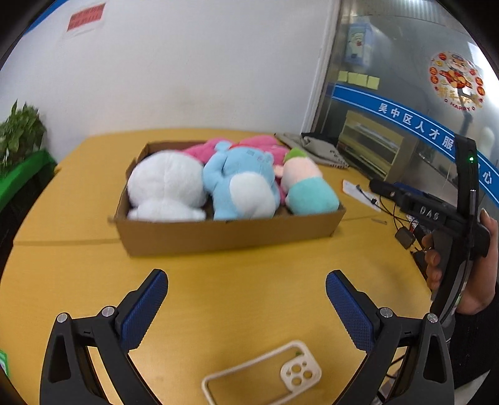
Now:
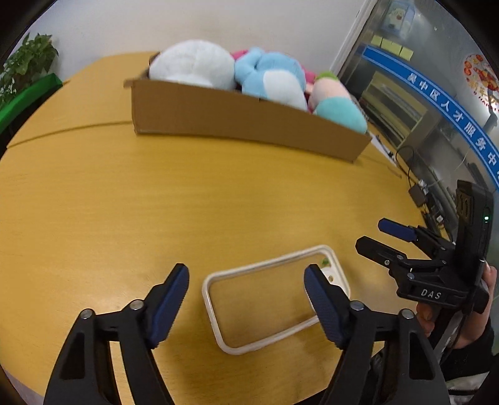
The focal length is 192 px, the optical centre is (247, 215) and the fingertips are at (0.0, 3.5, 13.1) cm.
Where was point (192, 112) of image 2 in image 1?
[171, 240]
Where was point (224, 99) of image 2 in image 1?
[195, 229]
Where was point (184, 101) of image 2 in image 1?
[162, 234]
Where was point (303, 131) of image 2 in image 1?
[274, 232]
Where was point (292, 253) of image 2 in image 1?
[270, 351]
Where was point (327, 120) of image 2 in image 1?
[297, 214]
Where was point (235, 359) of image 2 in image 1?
out of view
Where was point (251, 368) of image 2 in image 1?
out of view
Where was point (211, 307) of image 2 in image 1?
[210, 398]
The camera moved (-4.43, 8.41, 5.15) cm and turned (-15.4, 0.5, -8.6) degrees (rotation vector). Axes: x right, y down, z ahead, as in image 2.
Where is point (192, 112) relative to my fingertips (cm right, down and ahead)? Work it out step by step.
Same point in image 1: (171, 240)
Lens distortion: too large to triangulate
Depth by eye ≈ 22.1 cm
Right of the camera ≈ -7.2 cm
Down from the camera ≈ -13.6 cm
Offset = (right, down, depth) - fingertips = (-7.2, -13.6, 22.1) - (0.0, 3.5, 13.1) = (-7.2, -17.1, 9.0) cm
Between the fingers? no
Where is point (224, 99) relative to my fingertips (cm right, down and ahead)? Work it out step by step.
Same point in image 1: (195, 229)
Lens distortion: too large to triangulate
Depth by eye ≈ 21.1 cm
Right of the camera ≈ -2.9 cm
Down from the camera ≈ -14.7 cm
Offset = (right, down, depth) - fingertips = (-2.9, -14.7, 21.1) - (0.0, 3.5, 13.1) = (-2.9, -18.2, 8.0) cm
Between the fingers? no
